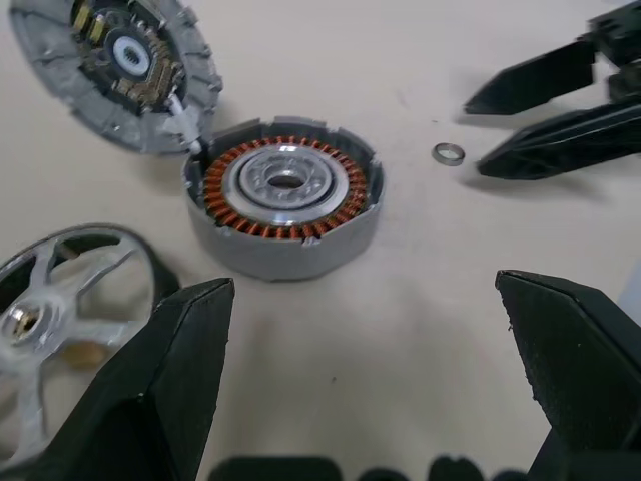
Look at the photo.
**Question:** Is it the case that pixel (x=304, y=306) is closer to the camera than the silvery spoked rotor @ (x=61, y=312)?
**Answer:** No.

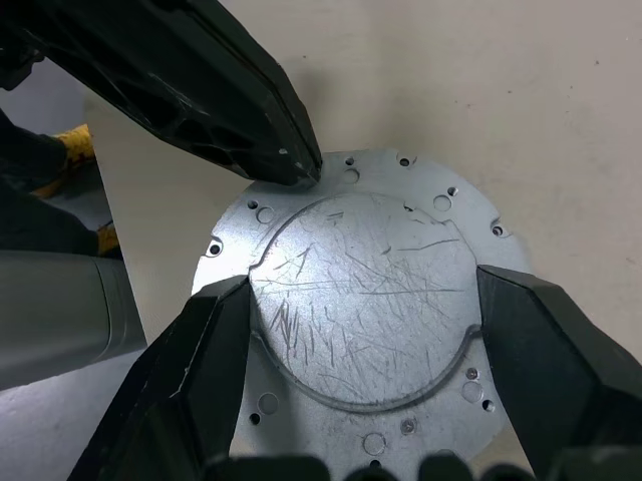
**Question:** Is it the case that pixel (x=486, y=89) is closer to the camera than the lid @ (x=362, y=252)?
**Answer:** No.

